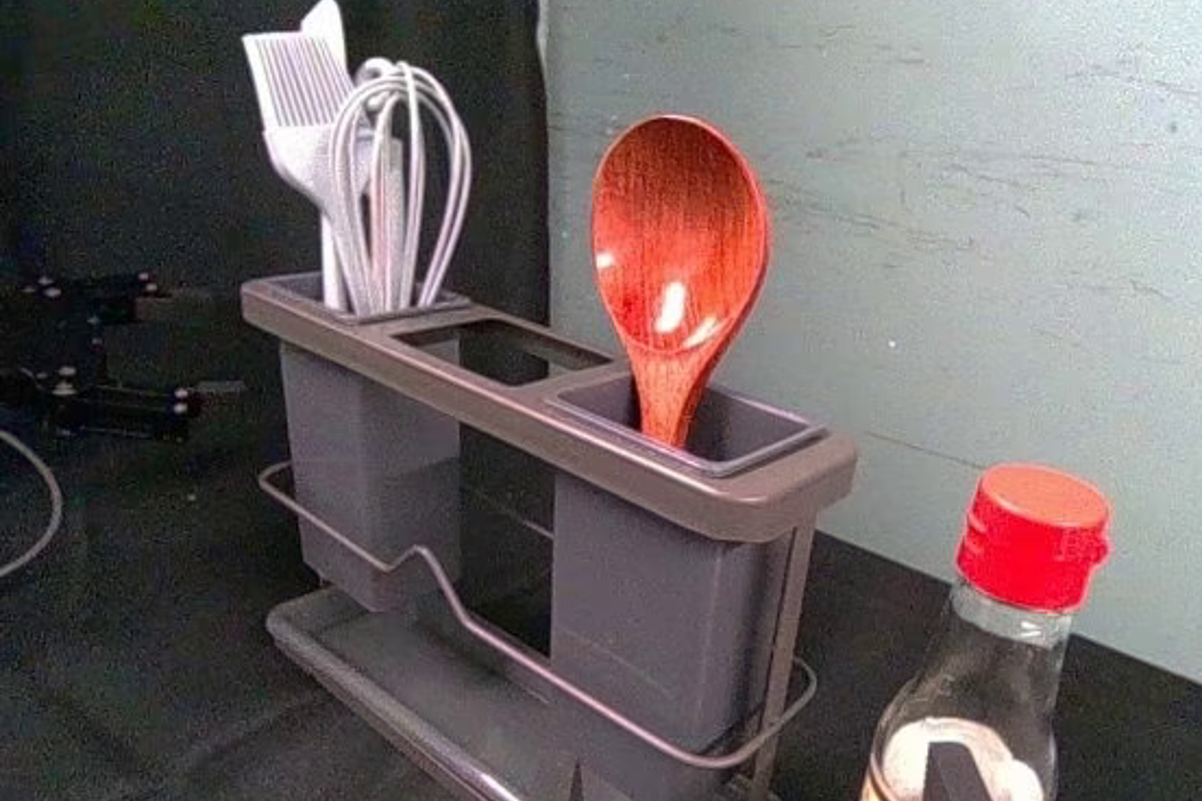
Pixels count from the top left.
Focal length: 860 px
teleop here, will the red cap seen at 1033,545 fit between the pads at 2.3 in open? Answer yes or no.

yes

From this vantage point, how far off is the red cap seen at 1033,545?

Around 0.183 m.

